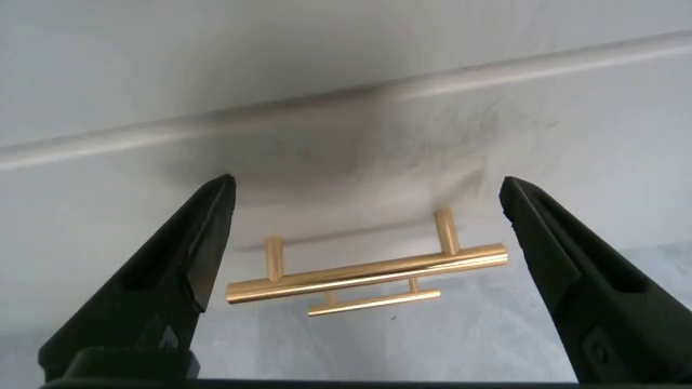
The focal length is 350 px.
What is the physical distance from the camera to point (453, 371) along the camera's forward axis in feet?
1.740
